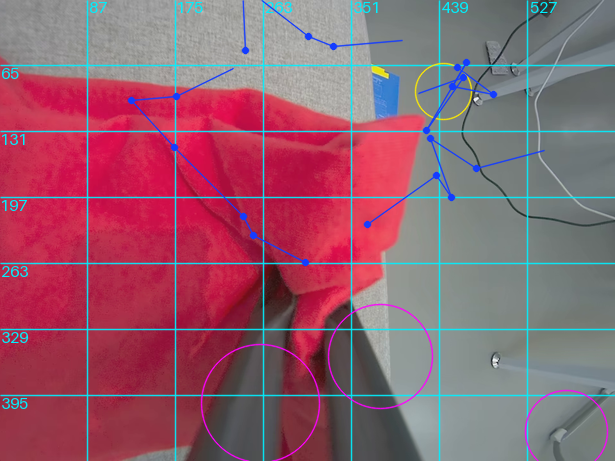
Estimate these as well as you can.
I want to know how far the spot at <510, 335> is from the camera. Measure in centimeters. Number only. 97.7
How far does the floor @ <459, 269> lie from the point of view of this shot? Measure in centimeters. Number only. 90.7
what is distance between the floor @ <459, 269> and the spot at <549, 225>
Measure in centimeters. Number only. 45.9
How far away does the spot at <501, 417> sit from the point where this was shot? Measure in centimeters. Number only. 96.5
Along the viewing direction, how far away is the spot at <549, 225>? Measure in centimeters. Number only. 109.6
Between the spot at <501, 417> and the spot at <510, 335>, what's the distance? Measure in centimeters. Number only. 25.1
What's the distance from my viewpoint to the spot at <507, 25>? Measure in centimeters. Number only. 110.1
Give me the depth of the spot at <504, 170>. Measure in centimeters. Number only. 102.9
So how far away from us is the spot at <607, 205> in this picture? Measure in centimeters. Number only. 124.3
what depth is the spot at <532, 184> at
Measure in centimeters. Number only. 107.8
